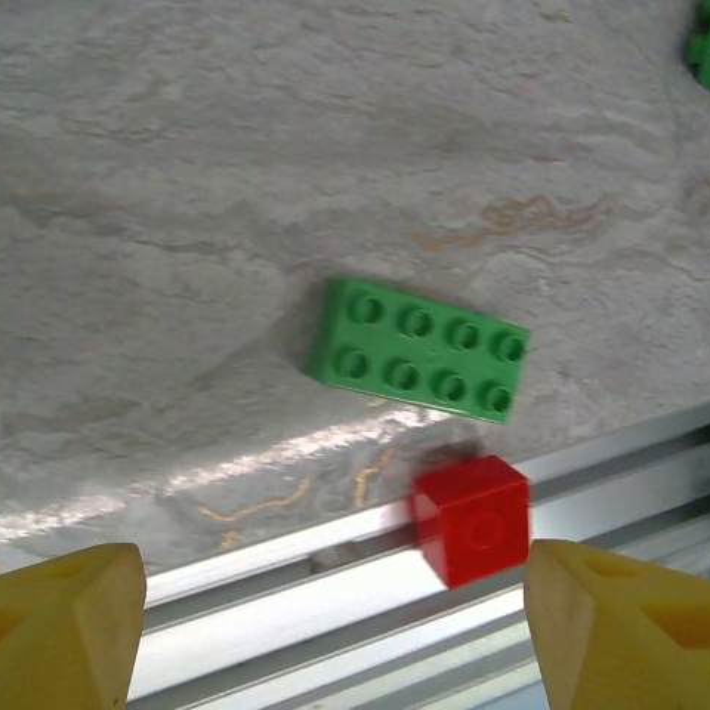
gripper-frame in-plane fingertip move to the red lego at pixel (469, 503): right 4.3 cm / down 4.7 cm
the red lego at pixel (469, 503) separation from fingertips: 9.7 cm
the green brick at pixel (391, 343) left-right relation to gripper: right
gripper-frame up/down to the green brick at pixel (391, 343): up 0.1 cm
